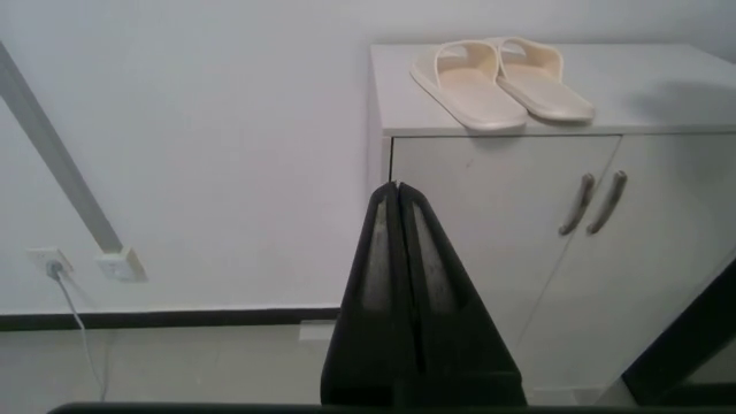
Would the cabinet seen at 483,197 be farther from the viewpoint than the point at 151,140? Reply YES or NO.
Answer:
NO
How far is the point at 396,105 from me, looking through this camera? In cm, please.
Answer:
35.9
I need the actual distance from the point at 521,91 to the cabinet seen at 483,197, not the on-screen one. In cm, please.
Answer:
10.9
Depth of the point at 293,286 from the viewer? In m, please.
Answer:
0.828
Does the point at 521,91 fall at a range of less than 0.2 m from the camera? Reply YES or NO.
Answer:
NO
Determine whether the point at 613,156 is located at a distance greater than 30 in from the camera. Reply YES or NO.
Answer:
NO
